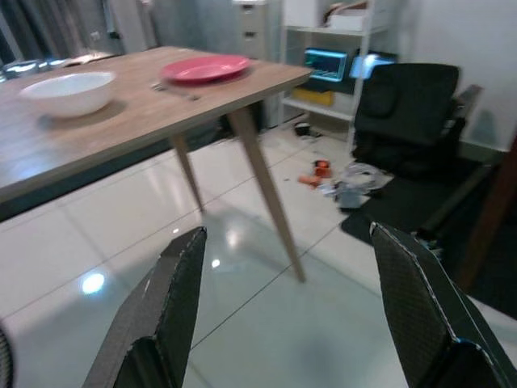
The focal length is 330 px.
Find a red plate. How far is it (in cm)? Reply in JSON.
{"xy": [203, 69], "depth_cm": 80.7}
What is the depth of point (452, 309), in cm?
7.0
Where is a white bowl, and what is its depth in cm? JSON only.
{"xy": [74, 94], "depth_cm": 55.4}
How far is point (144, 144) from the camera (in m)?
0.522
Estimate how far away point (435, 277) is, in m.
0.077
